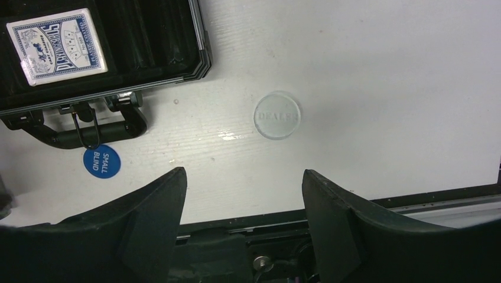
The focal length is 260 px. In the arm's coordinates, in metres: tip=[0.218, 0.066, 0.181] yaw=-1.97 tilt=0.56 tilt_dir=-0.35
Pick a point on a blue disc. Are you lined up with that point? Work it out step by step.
Blue disc: pixel (101, 159)
Spot straight below the gripper: (249, 110)
Offset right in the image: about -0.198 m
Offset up in the image: about -0.067 m
Image right, in the arm's axes = (cos(yaw), sin(yaw)) = (cos(-1.97), sin(-1.97)) = (-0.389, -0.921)
Image up, in the arm's axes = (-sin(yaw), cos(yaw)) = (0.921, -0.389)
Move = offset right * image right + offset up * image up = -0.198 * (-0.389, -0.921) + (-0.067) * (0.921, -0.389) = (0.015, 0.208) m
Goal = tip + move = (0.218, 0.066) + (0.015, 0.208) = (0.233, 0.274) m
Distance to move = sqrt(0.015^2 + 0.208^2) = 0.209 m
Lined up (within 0.02 m)? 0.209 >= 0.02, so no
